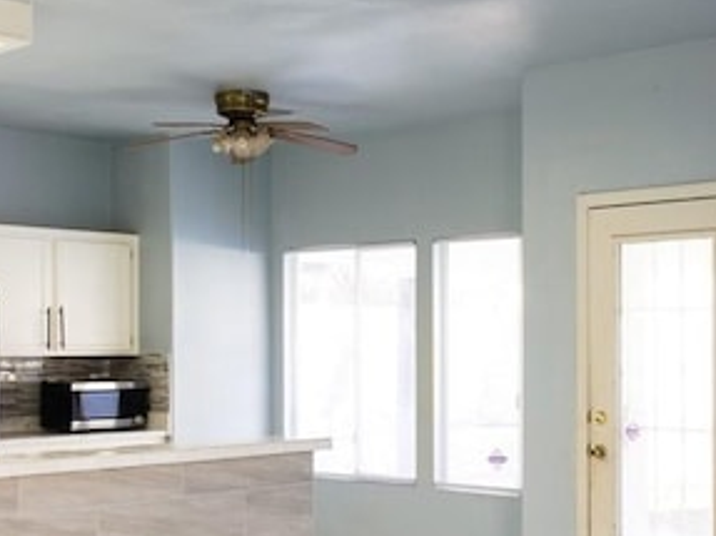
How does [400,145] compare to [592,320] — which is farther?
[400,145]

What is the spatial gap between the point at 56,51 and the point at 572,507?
3.12 meters

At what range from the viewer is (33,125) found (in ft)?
24.7

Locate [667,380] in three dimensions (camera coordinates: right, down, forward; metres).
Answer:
(1.38, 0.50, 5.29)

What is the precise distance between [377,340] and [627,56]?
279 centimetres

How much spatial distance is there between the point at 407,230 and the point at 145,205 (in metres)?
1.69

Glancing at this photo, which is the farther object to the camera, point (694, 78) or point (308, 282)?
point (308, 282)

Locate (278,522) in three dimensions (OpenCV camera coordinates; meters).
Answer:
(-0.29, 0.94, 4.47)

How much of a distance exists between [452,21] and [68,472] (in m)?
2.39

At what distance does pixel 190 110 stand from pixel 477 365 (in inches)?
85.3

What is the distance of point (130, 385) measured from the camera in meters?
7.61

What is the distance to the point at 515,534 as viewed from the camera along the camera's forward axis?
264 inches

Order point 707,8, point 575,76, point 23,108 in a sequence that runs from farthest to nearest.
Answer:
point 23,108 > point 575,76 > point 707,8

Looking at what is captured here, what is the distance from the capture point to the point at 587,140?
5624 mm

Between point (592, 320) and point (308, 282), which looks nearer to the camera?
point (592, 320)

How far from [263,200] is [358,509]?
2.15 m

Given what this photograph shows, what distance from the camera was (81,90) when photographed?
6455 millimetres

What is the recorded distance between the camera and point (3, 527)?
373 cm

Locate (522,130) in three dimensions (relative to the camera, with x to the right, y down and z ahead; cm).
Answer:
(85, -70, 622)

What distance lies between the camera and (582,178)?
563cm

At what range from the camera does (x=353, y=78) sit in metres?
6.09

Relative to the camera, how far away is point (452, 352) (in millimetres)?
7205

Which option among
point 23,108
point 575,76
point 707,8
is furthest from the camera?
point 23,108
